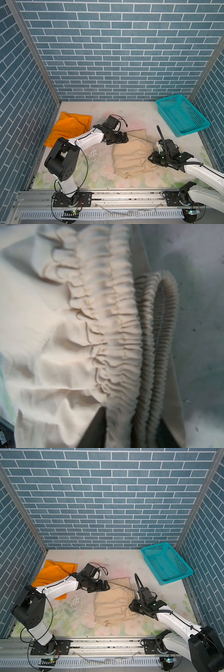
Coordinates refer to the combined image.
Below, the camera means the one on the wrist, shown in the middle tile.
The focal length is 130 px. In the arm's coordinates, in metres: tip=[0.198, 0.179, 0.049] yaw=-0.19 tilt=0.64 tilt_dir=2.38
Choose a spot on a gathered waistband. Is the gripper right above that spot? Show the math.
Gathered waistband: pixel (117, 321)
Spot straight below the gripper: (142, 389)
Error right in the picture ≈ 0.006 m, ignoring height (the point only appears left of the landing spot because of the viewpoint)
Error up in the picture ≈ 0.063 m
Picture right, in the arm's axes = (cos(yaw), sin(yaw)) = (cos(-0.19), sin(-0.19)) = (0.982, -0.189)
Picture up, in the arm's axes = (-sin(yaw), cos(yaw)) = (0.189, 0.982)
Move = error right × picture right + error up × picture up = 0.006 × (0.982, -0.189) + 0.063 × (0.189, 0.982) = (0.018, 0.061) m
New position = tip + move = (0.198, 0.179) + (0.018, 0.061) = (0.216, 0.240) m
Distance to move = √(0.018² + 0.061²) = 0.064 m
Lined up (within 0.02 m)? 0.064 ≥ 0.02, so no
